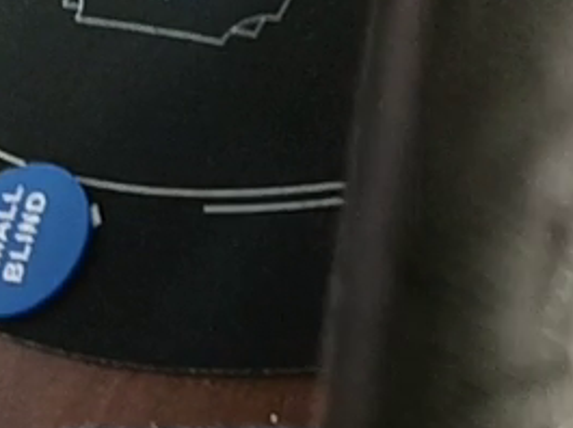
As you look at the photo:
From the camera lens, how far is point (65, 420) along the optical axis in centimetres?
18.7

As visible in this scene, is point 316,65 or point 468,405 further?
point 316,65

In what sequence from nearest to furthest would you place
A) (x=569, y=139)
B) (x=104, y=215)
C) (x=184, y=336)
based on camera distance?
1. (x=569, y=139)
2. (x=184, y=336)
3. (x=104, y=215)

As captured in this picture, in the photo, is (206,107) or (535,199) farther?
(206,107)

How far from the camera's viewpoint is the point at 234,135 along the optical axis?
21.5 centimetres

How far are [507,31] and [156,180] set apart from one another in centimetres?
19.3

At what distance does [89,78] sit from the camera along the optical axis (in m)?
0.23

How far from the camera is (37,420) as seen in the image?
18.8 cm

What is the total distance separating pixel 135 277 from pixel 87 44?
0.09 meters

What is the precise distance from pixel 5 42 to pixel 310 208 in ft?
0.45

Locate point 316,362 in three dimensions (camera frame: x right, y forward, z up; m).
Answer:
(0.007, 0.181, -0.037)

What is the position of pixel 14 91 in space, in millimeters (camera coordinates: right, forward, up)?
(-93, 239, 44)

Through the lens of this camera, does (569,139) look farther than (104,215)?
No

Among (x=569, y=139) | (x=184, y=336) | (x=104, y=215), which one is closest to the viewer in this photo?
(x=569, y=139)

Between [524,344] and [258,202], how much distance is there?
17.9 cm

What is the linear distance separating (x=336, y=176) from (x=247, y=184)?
25mm

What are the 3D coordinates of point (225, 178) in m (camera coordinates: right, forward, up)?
(-0.017, 0.209, 0.010)

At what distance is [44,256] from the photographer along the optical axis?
0.20 m

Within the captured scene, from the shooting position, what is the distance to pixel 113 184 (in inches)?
8.42

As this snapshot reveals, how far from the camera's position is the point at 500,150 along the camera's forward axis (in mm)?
25

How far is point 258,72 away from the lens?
22.4cm

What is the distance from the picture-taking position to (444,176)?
26mm
